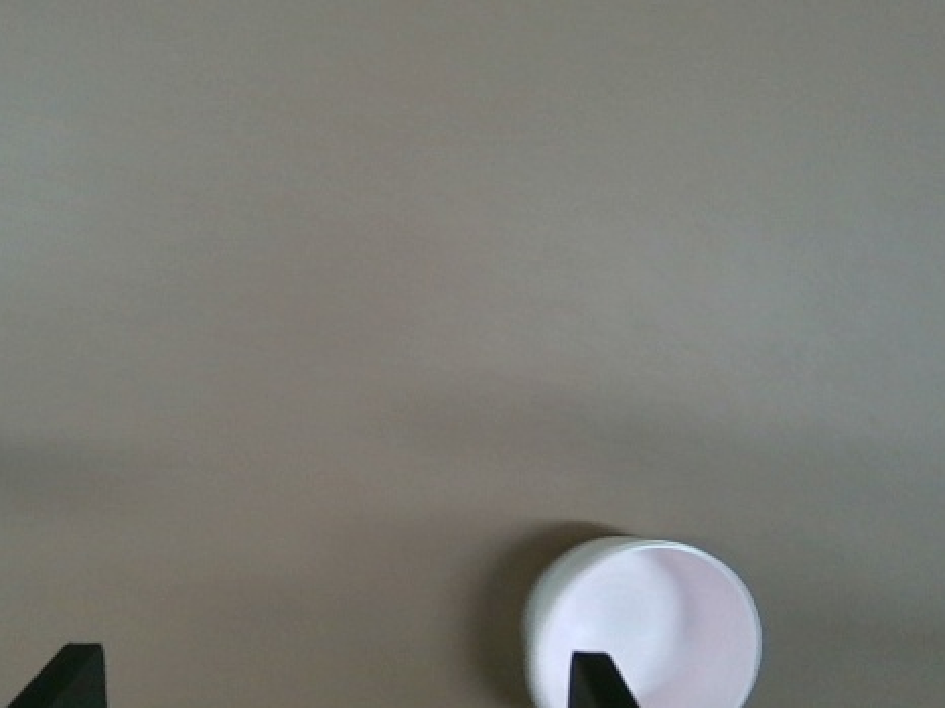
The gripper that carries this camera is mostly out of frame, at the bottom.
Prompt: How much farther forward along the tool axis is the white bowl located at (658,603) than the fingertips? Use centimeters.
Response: ~23.7 cm

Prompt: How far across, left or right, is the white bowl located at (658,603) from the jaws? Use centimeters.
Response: 15.0 cm to the right

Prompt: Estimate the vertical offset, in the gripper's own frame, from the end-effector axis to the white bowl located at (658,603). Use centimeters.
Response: 6.5 cm down

